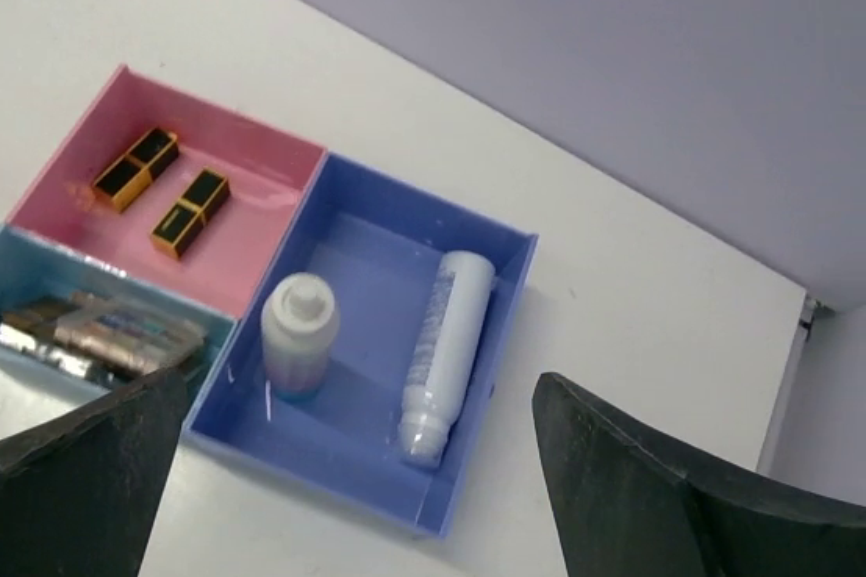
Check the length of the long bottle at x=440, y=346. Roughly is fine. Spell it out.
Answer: one hundred sixty millimetres
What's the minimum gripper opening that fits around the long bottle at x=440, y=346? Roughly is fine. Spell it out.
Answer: forty-two millimetres
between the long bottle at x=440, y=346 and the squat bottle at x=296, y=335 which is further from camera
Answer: the long bottle
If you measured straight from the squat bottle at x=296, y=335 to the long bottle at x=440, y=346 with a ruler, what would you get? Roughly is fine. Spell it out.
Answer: one hundred thirty-eight millimetres
